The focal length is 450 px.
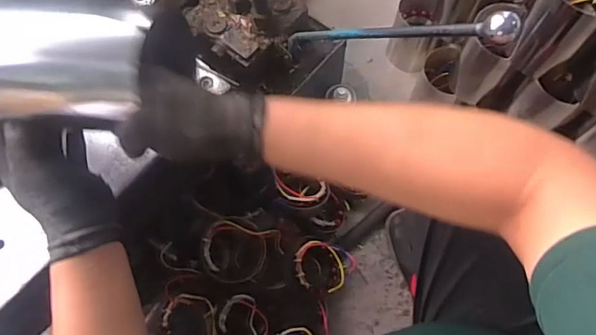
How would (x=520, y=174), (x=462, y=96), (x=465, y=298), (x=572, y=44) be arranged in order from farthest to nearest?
(x=462, y=96) > (x=572, y=44) > (x=465, y=298) > (x=520, y=174)

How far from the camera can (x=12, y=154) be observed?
422mm

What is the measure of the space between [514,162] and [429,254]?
0.834 ft

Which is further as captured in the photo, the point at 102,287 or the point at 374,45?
the point at 374,45

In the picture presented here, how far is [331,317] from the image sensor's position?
92.0 cm

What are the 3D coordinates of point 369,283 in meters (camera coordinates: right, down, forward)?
(0.150, 0.243, 0.940)

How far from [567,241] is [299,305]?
641 millimetres

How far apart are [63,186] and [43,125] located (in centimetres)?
6.6

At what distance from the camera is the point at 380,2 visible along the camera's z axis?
1228 millimetres

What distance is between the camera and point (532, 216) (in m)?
0.316

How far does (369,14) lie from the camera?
3.961 feet

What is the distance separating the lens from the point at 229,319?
81.5 cm

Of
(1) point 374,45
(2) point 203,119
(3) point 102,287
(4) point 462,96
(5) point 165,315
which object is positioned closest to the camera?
(2) point 203,119

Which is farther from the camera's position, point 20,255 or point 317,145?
point 20,255

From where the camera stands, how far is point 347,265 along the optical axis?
2.888 feet

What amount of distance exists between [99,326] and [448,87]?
2.624 ft

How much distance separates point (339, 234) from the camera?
96.5 centimetres

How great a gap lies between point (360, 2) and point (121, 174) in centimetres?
89.2

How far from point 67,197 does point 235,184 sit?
0.498 metres

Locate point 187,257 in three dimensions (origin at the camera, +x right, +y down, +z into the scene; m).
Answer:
(-0.227, 0.185, 0.922)

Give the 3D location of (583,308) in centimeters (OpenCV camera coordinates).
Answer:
(16.1, 7.9, 25.3)

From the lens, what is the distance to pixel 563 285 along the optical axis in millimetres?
267
